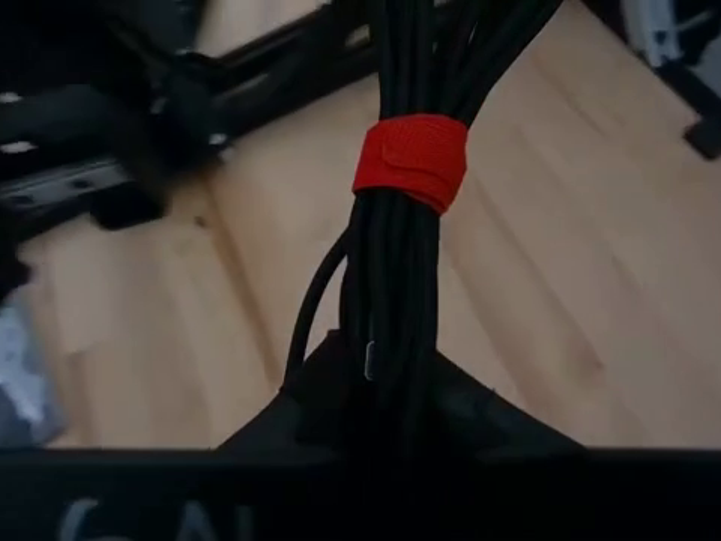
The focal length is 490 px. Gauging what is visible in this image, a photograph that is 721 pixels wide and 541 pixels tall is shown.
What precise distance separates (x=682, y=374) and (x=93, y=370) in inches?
14.88

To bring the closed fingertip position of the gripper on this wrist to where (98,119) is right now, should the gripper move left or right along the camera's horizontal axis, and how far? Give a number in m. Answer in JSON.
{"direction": "left", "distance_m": 0.083}

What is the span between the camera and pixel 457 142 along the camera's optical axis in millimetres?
100

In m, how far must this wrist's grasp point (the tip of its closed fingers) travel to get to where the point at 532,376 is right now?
0.214

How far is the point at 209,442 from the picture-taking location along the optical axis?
1.001ft

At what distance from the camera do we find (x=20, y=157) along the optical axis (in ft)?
0.476

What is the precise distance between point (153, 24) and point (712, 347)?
16.57 inches

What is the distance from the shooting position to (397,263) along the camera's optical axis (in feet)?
0.306

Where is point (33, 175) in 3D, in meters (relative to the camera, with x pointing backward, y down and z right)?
(-0.150, -0.031, -0.105)

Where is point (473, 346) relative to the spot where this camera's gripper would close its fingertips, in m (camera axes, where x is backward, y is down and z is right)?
(-0.197, 0.027, 0.066)

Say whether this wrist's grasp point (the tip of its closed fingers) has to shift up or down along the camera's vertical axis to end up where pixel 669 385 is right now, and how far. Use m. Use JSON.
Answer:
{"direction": "down", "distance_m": 0.045}

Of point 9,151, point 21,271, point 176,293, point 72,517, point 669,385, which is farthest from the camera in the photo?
point 176,293

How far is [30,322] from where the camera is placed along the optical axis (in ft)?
1.176

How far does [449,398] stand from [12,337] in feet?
1.278

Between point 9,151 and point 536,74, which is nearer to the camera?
point 9,151

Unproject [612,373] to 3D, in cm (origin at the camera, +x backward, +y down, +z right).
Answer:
(-28.9, 6.0, 14.6)

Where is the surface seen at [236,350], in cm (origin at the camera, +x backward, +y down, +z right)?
(-32.7, 5.5, -8.5)

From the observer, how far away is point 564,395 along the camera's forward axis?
0.288 m

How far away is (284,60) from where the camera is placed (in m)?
0.384

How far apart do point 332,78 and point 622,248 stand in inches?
9.81

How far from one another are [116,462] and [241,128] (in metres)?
0.390

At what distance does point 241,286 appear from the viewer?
0.346 metres

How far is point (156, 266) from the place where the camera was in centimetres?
36.3

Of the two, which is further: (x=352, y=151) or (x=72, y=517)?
(x=352, y=151)

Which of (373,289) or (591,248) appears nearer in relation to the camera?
(373,289)

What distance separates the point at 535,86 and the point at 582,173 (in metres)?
0.084

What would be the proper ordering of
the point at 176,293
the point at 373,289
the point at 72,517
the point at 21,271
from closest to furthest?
the point at 72,517 → the point at 373,289 → the point at 21,271 → the point at 176,293
